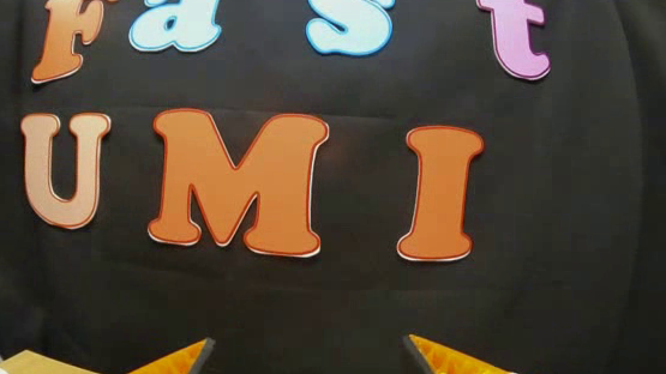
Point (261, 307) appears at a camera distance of 728 millimetres.
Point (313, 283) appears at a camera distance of 732 millimetres.
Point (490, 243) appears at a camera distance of 745 millimetres.
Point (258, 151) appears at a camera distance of 721 millimetres.
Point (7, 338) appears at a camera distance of 650 millimetres.
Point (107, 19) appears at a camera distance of 698 millimetres.
